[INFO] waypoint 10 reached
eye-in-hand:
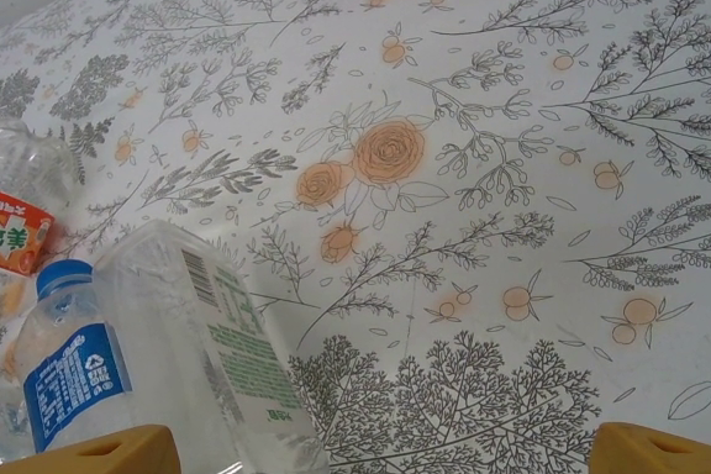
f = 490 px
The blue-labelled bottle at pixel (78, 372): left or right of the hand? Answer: left
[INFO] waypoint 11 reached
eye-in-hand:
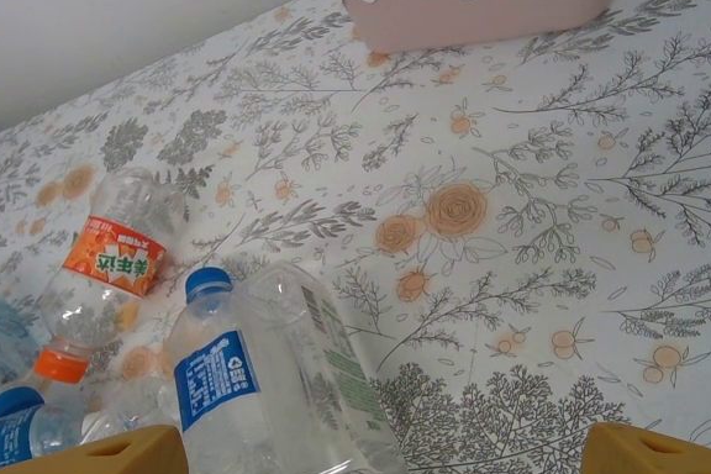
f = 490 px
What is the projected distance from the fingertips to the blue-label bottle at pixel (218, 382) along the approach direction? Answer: 132 mm
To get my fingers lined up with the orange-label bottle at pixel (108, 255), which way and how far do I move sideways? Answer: 189 mm to the left
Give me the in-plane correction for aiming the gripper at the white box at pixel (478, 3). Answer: 62 mm to the right, 90 mm up
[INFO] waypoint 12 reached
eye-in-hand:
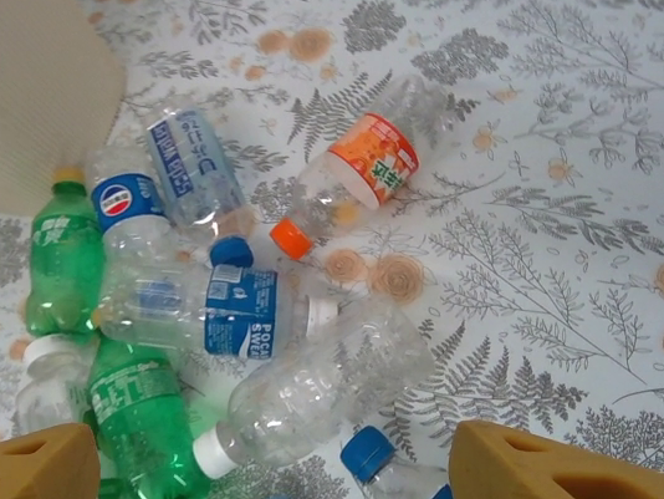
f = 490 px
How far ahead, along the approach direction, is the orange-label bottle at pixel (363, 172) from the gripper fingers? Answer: 263 mm
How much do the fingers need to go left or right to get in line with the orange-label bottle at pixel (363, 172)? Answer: 63 mm to the right
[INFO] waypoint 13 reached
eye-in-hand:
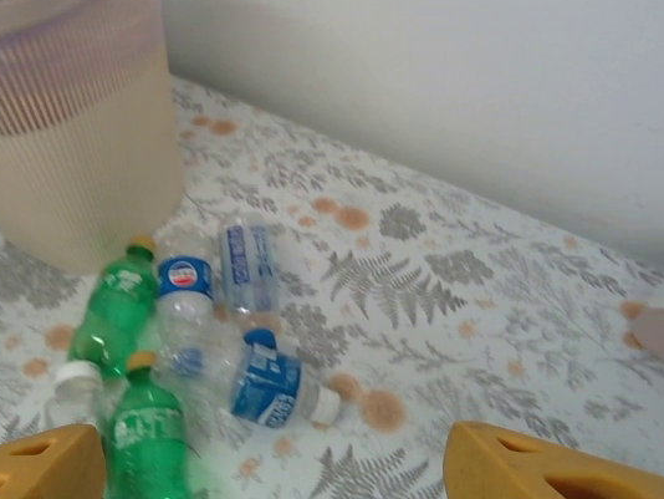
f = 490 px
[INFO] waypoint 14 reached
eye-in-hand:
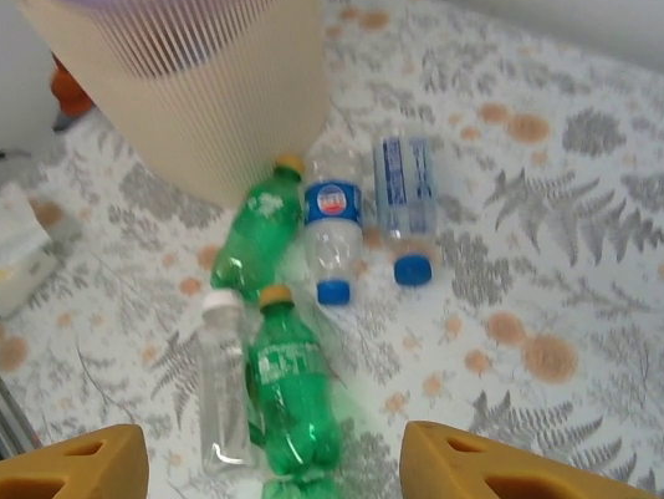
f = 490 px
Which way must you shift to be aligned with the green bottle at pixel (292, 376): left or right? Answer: right
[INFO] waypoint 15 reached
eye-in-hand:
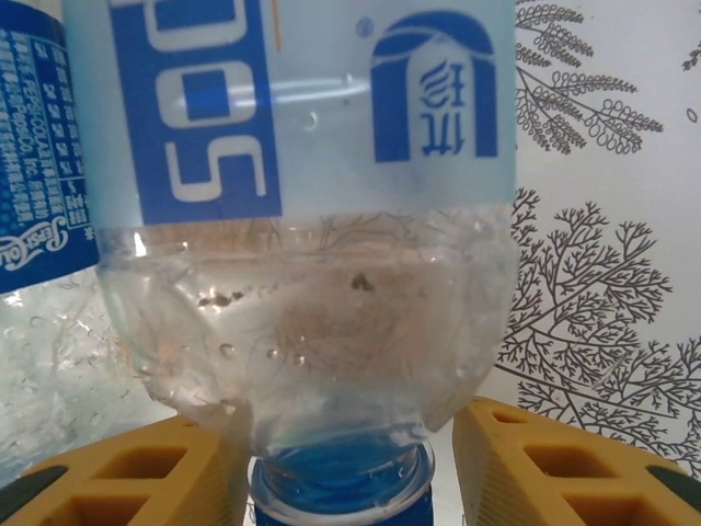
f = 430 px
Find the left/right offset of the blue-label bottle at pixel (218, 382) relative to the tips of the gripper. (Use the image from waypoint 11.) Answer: 86 mm to the left
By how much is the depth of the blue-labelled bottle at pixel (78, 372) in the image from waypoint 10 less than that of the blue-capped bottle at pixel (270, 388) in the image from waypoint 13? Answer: 197 mm
